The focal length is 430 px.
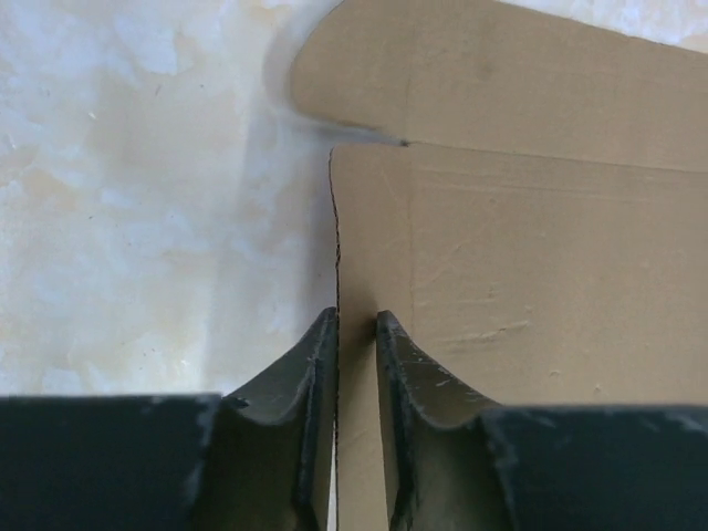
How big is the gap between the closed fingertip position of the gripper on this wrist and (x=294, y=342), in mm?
55

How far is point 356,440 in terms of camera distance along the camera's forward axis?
0.19m

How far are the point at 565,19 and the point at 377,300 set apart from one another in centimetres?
14.9

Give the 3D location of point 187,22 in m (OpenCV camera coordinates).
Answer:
(-0.057, -0.081, 0.142)

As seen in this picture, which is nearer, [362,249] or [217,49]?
[217,49]

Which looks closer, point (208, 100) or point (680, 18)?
point (208, 100)

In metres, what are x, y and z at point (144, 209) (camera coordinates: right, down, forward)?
(-0.078, -0.020, 0.155)

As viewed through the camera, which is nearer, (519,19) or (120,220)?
(120,220)

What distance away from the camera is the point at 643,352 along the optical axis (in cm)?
24.2

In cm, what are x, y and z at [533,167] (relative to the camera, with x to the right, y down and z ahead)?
(8.0, -4.6, 19.9)

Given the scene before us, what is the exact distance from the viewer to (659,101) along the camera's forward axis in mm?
215

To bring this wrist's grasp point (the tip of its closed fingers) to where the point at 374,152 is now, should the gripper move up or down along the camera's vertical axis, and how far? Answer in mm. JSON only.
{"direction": "up", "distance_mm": 65}

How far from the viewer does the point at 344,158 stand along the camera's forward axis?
0.562 feet

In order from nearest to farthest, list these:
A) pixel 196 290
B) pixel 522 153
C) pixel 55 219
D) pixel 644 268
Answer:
pixel 55 219
pixel 196 290
pixel 522 153
pixel 644 268

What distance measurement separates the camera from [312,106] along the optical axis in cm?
16.4

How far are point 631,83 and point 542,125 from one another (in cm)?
5.5

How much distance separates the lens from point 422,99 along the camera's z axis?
6.88 inches

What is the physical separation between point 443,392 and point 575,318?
0.17m

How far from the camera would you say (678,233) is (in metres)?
0.23

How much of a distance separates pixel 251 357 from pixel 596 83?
20.2 centimetres

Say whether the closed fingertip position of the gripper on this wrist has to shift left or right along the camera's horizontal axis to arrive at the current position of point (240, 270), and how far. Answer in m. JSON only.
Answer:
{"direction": "left", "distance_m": 0.049}

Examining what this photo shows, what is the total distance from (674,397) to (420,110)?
0.782 ft

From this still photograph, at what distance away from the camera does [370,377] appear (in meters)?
0.19

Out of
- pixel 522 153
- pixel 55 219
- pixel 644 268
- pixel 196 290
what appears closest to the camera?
pixel 55 219

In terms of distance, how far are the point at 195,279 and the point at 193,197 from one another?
0.106 feet

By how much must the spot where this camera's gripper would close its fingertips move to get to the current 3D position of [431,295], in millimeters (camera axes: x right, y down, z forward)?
(31, -6, 43)

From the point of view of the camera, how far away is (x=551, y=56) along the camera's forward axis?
0.621ft
